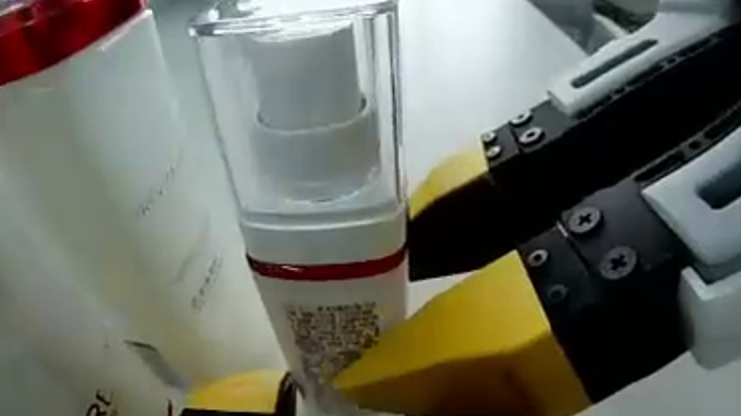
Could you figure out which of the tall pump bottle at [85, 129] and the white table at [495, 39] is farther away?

white table

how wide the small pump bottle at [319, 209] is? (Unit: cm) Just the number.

2.8

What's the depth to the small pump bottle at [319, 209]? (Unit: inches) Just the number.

2.6

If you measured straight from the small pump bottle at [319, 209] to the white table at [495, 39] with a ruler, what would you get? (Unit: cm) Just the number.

38.7

